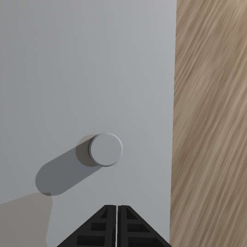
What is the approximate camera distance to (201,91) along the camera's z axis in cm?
23.9

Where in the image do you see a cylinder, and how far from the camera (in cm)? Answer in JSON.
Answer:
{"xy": [105, 149], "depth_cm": 18.4}

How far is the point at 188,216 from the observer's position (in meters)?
0.223

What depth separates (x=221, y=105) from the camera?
0.795ft

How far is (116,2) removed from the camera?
0.743 feet

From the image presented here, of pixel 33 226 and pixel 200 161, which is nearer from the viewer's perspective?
pixel 33 226

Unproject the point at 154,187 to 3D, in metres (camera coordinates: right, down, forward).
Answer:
(0.031, 0.064, 0.217)

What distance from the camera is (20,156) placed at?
0.632ft

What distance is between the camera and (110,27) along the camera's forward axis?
0.730 feet

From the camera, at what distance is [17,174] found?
0.625 feet

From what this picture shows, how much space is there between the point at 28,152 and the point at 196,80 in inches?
7.37

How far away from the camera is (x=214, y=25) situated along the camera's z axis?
25.0cm

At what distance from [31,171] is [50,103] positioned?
0.214 feet

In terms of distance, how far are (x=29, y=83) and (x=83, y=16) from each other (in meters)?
0.088

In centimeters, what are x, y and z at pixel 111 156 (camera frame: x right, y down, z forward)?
(-1.0, 2.9, 18.5)

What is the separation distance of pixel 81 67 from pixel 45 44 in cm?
4.0

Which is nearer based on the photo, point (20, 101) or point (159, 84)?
point (20, 101)
